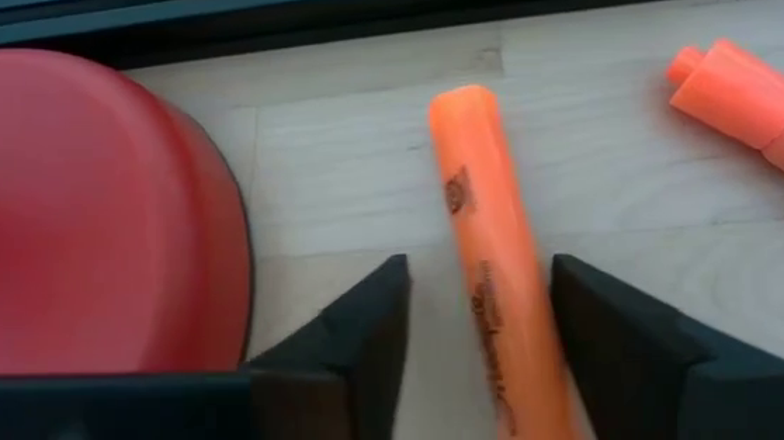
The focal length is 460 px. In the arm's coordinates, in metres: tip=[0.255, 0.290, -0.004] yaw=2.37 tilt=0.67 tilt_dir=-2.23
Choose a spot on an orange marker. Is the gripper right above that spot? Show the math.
Orange marker: at (489, 273)
Spot straight below the gripper: (475, 271)
Error right in the picture ≈ 0.004 m
Error up in the picture ≈ -0.002 m
Picture right, in the arm's axes = (cos(yaw), sin(yaw)) = (cos(2.37), sin(2.37)) = (-0.717, 0.697)
Picture up, in the arm's axes = (-sin(yaw), cos(yaw)) = (-0.697, -0.717)
Move = error right × picture right + error up × picture up = 0.004 × (-0.717, 0.697) + (-0.002) × (-0.697, -0.717) = (-0.001, 0.004) m
New position = tip + move = (0.255, 0.290) + (-0.001, 0.004) = (0.254, 0.294) m
Distance to move = √((-0.001)² + 0.004²) = 0.004 m
Lined up (within 0.02 m)? 0.004 < 0.02, so yes
